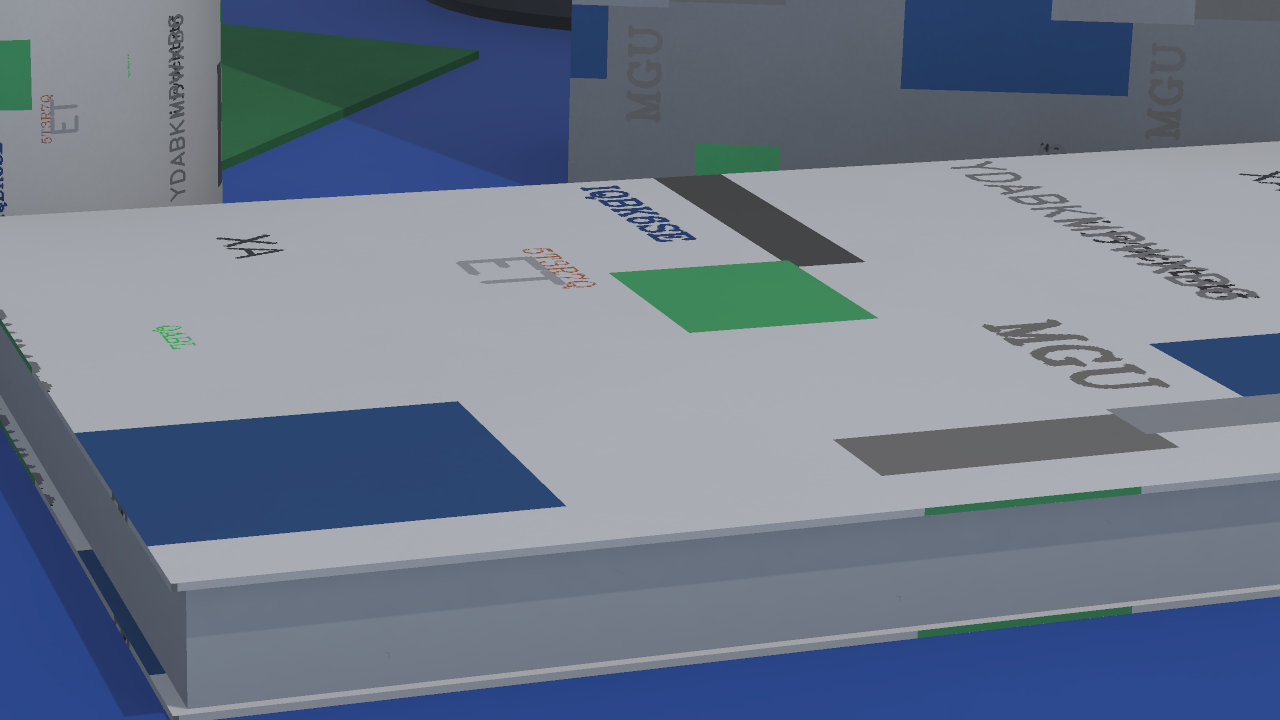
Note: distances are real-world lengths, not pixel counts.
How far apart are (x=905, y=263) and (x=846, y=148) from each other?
0.334ft

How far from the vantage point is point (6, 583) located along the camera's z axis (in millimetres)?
400

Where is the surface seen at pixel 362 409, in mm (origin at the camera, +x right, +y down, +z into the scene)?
(-36, 6, 418)

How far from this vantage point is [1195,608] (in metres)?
0.40

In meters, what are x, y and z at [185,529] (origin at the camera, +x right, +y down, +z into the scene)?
(-0.053, 0.020, 0.372)

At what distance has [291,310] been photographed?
0.46 meters

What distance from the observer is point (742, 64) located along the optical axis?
0.59m

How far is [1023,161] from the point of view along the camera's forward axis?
568 mm

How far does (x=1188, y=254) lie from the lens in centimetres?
50.8

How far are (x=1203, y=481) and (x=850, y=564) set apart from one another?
1.89 inches

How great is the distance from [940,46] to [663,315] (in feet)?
0.48

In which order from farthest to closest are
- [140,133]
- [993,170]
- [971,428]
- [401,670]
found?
[993,170], [140,133], [971,428], [401,670]

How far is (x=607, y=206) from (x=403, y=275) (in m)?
0.06

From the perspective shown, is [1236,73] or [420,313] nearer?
[420,313]

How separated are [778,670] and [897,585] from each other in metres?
0.02

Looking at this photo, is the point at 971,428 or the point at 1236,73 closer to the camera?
the point at 971,428

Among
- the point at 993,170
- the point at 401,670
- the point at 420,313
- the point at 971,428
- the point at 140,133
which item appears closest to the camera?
the point at 401,670

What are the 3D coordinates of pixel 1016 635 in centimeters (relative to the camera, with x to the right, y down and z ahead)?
(4.6, 3.4, 39.4)

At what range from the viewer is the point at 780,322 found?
463 millimetres

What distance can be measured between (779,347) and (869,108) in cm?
15.2

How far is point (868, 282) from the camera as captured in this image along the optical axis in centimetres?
48.6

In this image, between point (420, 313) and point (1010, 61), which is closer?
point (420, 313)

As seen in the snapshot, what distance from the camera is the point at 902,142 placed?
1.954ft
